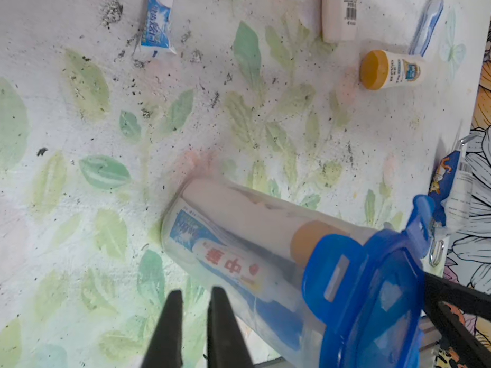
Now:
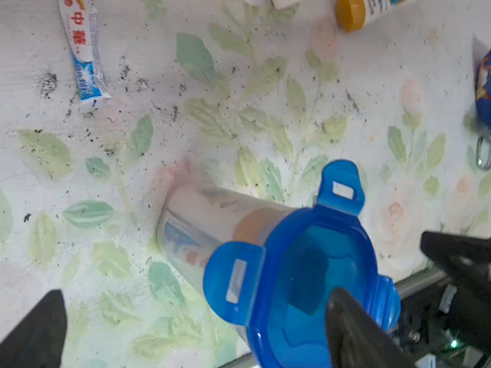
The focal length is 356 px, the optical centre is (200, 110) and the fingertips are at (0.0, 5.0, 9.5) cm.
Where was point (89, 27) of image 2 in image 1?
out of view
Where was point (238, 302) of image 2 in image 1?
[333, 302]
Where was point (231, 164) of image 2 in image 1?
[245, 173]
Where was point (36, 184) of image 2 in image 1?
[64, 118]
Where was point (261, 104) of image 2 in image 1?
[285, 124]
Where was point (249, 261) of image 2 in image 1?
[351, 262]
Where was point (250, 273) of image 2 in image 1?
[350, 274]
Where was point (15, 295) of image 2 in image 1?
out of view
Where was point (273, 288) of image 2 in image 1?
[363, 299]
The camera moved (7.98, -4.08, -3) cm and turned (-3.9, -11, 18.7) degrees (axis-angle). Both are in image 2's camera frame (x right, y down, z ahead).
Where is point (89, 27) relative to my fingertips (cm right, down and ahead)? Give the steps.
Same point in image 1: out of view, so can't triangulate
Estimated depth ≈ 25.5 cm
Right of the camera ≈ -8.0 cm
Down from the camera ≈ -5.5 cm
From the fingertips = (right, down, depth) - fingertips = (-8.0, -5.5, 25.5) - (0.0, 5.0, 9.5) = (-8.0, -10.5, 16.0) cm
Between the fingers? no
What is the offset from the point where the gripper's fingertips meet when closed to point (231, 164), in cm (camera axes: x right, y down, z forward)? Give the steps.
Same point in image 1: (245, 173)
Lens distortion: small
Without the rotation = (245, 173) rotated by (3.9, 11, -18.7) degrees = (330, 121)
Shift in x = 330 - 231 = 99 px
Pixels from centre = 330 - 200 = 130 px
Depth = (focal length · move right - pixels from centre · move ahead) / shift = (356 · 7.98 - 130 · (-3)) / 99 = (2840.88 - (-390)) / 99 = 3230.88 / 99 = 32.6 cm
Right of the camera ≈ 2.8 cm
Down from the camera ≈ 4.6 cm
From the fingertips = (right, down, depth) - fingertips = (2.8, 4.6, 32.6) - (0.0, 5.0, 9.5) = (2.8, -0.4, 23.1) cm
Between the fingers? no
